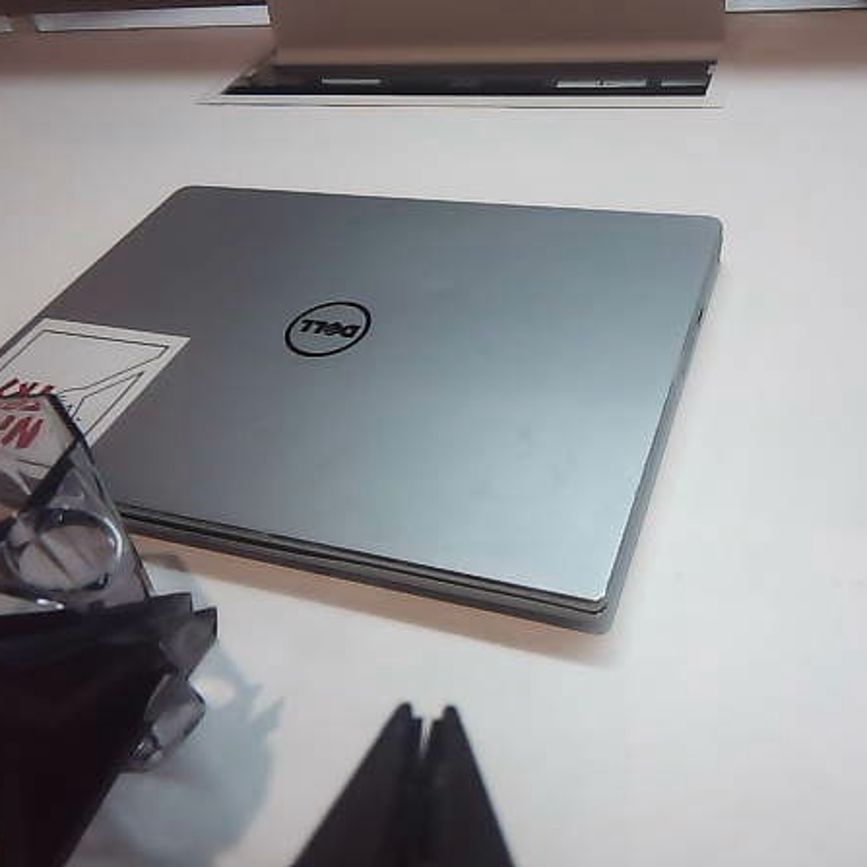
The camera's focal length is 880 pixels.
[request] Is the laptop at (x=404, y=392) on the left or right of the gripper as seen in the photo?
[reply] Left.
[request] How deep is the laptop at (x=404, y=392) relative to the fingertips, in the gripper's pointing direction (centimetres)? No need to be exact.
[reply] ~25 cm.
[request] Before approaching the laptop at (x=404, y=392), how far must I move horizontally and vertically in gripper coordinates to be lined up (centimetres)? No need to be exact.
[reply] Left: 4 cm, then down: 11 cm.
